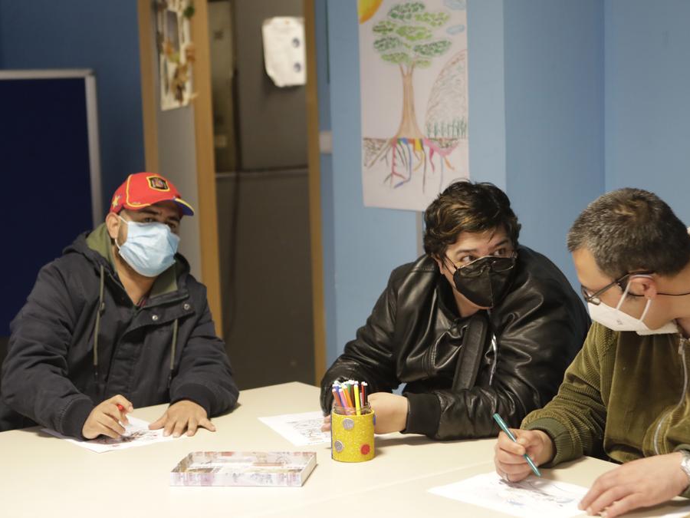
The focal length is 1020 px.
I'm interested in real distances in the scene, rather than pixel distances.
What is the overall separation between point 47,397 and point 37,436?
3.7 inches

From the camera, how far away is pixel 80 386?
2.83 m

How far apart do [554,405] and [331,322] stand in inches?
102

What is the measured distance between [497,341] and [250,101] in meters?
3.66

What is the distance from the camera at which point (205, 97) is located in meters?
4.75

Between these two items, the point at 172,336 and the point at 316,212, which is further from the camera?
the point at 316,212

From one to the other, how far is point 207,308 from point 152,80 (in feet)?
7.47

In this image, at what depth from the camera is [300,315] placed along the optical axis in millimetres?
5913

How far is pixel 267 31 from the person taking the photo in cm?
574

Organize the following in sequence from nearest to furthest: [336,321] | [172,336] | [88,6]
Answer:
[172,336], [336,321], [88,6]

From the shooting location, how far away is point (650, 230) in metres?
1.80

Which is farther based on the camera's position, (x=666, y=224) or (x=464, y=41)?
(x=464, y=41)

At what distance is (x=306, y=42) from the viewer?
4612 mm

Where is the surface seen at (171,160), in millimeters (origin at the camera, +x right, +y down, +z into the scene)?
(-841, -480, 4978)

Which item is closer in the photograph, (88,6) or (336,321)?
(336,321)

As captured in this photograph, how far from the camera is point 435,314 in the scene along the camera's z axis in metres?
2.59

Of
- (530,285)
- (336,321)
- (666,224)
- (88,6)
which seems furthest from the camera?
(88,6)

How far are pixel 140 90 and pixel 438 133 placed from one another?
2114 millimetres

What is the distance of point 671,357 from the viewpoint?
1.98 m

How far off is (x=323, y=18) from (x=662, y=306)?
9.76 feet

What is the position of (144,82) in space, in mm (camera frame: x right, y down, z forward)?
(-965, -850, 4952)

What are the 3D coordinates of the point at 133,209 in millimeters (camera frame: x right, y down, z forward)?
(-587, -136, 2851)

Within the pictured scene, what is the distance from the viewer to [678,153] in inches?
126
